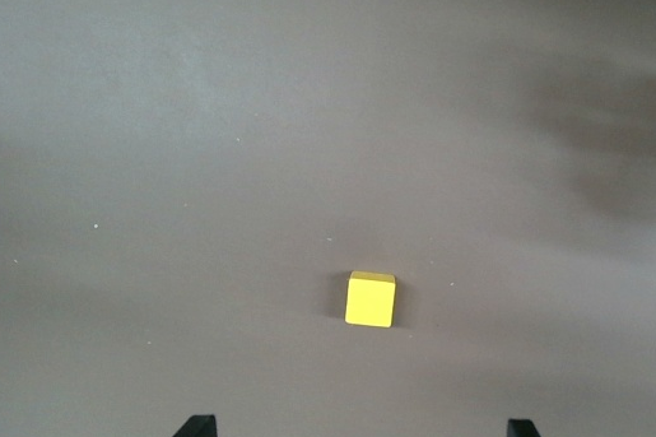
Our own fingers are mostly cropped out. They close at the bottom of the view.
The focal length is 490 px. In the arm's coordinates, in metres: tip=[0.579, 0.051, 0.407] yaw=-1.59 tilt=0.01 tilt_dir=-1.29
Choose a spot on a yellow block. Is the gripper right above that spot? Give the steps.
Yellow block: pixel (372, 291)
Spot straight below the gripper: (381, 263)
Error right in the picture ≈ -0.010 m
Error up in the picture ≈ -0.022 m
Picture right, in the arm's axes = (cos(yaw), sin(yaw)) = (cos(-1.59), sin(-1.59)) = (-0.019, -1.000)
Picture up, in the arm's axes = (-sin(yaw), cos(yaw)) = (1.000, -0.019)
Move = error right × picture right + error up × picture up = -0.010 × (-0.019, -1.000) + (-0.022) × (1.000, -0.019) = (-0.022, 0.010) m
New position = tip + move = (0.579, 0.051) + (-0.022, 0.010) = (0.557, 0.061) m
Length of the move = √((-0.022)² + 0.010²) = 0.024 m
Lined up (within 0.02 m)? 0.024 ≥ 0.02, so no
